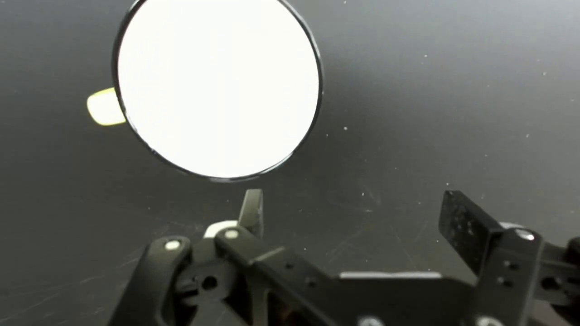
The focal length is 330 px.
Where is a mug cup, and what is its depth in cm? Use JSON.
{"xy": [219, 90], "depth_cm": 15.3}
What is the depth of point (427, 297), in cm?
8.8
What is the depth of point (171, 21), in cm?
14.3
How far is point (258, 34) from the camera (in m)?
0.145
